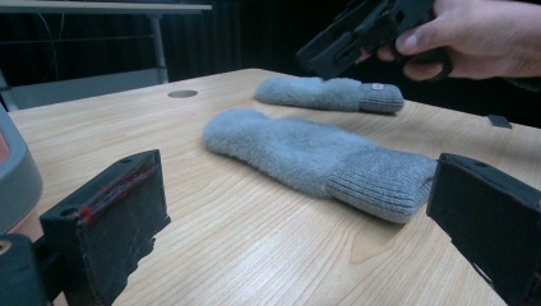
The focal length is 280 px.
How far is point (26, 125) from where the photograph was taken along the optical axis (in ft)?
1.124

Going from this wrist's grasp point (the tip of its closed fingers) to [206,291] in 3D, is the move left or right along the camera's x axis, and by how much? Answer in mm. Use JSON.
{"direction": "left", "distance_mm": 44}

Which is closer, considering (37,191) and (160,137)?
(37,191)

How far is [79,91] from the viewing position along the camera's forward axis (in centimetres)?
101.1

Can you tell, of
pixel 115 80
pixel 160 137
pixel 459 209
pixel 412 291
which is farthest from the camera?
pixel 115 80

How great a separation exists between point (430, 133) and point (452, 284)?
0.776 ft

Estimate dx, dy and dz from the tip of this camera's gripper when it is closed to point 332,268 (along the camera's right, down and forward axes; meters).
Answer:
(0.026, 0.060, 0.047)

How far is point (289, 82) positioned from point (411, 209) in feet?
0.986

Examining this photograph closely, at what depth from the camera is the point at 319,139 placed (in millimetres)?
257

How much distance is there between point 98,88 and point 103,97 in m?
0.719

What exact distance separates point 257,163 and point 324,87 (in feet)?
0.713

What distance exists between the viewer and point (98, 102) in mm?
430

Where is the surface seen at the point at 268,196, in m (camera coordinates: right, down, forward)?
(-0.002, 0.035, 0.222)

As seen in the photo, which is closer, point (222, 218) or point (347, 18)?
point (222, 218)

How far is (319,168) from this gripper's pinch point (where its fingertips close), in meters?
0.105

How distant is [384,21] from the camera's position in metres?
0.219

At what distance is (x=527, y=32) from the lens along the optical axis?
0.218 m

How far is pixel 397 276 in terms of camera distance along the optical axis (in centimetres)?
15.7

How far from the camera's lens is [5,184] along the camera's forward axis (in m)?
0.083

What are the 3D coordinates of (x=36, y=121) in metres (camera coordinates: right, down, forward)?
(-0.303, -0.041, 0.355)

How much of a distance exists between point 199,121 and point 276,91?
0.129 metres

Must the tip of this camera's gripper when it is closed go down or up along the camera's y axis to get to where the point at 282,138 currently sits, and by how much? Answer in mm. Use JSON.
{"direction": "up", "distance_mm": 21}

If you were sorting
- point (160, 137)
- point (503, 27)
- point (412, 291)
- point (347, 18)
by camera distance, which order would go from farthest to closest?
point (160, 137) > point (347, 18) > point (503, 27) > point (412, 291)

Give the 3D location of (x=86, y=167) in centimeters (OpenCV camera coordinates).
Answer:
(-17.2, 1.3, 25.6)

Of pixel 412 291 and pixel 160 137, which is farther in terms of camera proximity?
pixel 160 137

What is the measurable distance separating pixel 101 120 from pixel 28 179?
31.3 cm

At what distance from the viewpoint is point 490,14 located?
220mm
